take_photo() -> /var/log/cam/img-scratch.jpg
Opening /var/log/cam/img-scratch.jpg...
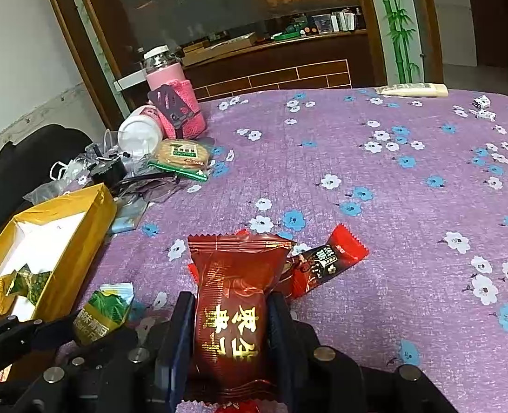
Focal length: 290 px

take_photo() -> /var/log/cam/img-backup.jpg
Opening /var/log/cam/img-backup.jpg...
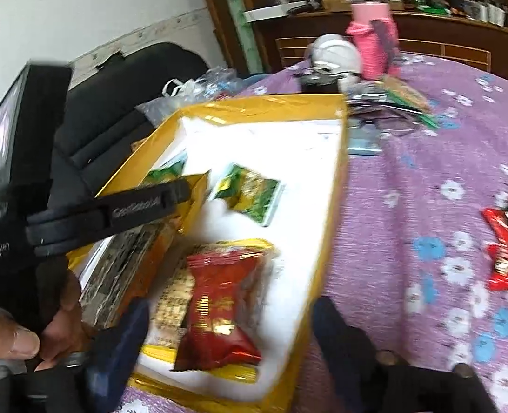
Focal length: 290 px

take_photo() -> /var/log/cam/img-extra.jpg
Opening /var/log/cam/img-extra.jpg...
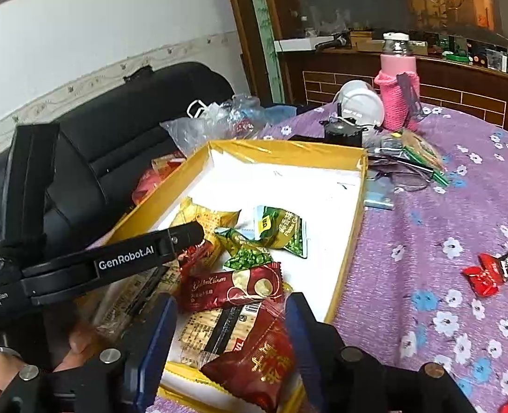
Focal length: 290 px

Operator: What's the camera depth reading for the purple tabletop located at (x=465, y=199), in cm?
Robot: I'd estimate 29.6 centimetres.
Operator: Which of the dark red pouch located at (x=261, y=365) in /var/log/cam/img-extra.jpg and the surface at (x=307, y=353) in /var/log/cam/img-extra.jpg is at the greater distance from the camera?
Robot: The dark red pouch located at (x=261, y=365) in /var/log/cam/img-extra.jpg is deeper.
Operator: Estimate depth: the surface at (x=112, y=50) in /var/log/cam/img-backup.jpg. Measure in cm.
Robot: The camera is 116.3 centimetres from the surface at (x=112, y=50) in /var/log/cam/img-backup.jpg.
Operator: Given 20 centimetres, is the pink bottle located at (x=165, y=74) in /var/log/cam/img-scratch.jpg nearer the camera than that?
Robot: No
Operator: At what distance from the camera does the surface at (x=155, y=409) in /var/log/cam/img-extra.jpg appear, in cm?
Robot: Looks like 16.2 centimetres.
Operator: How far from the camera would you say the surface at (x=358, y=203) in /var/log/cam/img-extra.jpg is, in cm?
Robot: 25.8 centimetres.
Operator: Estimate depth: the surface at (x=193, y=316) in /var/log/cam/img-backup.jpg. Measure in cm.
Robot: I'd estimate 14.2 centimetres.
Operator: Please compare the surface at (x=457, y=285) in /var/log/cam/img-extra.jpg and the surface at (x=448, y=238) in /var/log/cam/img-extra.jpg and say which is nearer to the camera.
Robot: The surface at (x=457, y=285) in /var/log/cam/img-extra.jpg.
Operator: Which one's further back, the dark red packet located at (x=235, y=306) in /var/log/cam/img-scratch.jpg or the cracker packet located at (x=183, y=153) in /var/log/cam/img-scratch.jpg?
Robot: My answer is the cracker packet.
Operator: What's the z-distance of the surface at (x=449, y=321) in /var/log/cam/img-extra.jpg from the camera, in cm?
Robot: I'd estimate 17.9 centimetres.
